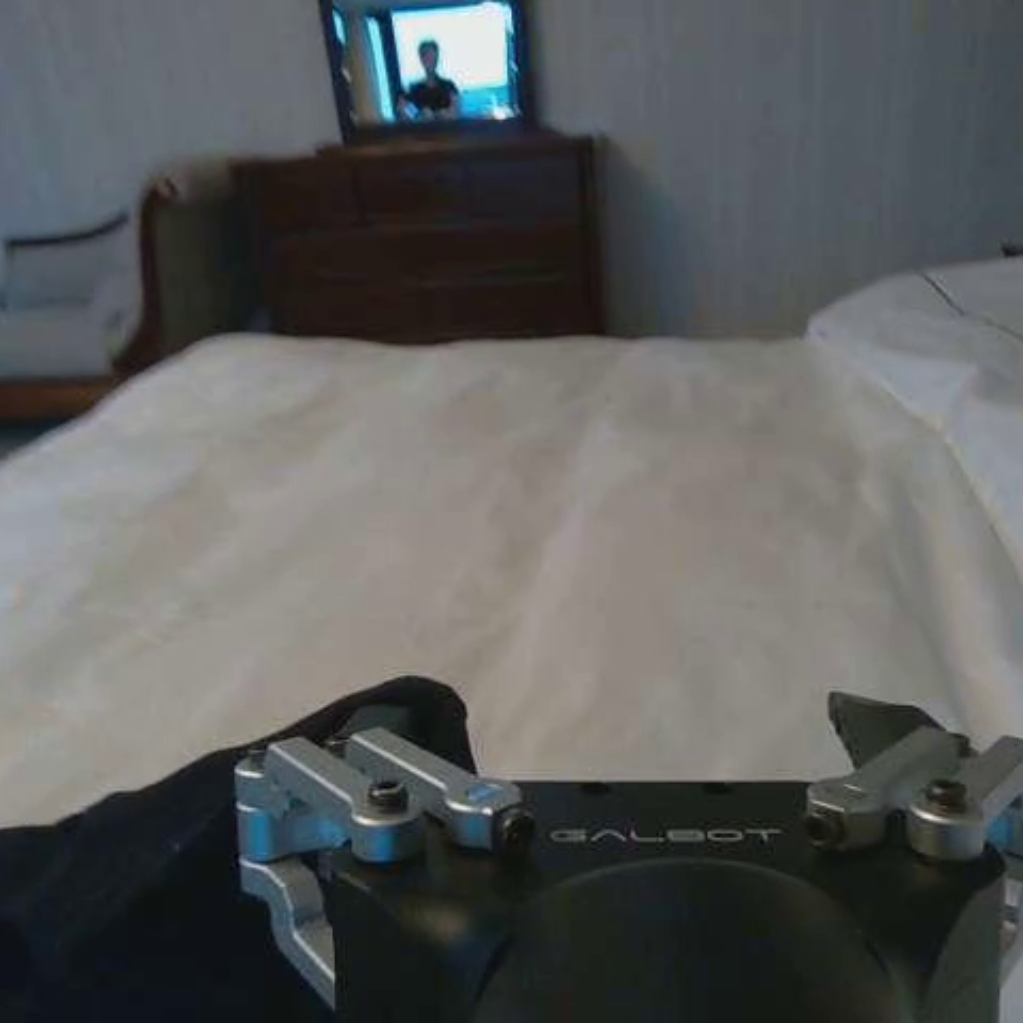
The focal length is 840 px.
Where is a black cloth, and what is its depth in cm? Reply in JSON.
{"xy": [437, 94], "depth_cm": 290.6}
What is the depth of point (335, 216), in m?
2.663
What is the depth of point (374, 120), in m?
2.948
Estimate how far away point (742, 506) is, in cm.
69.0
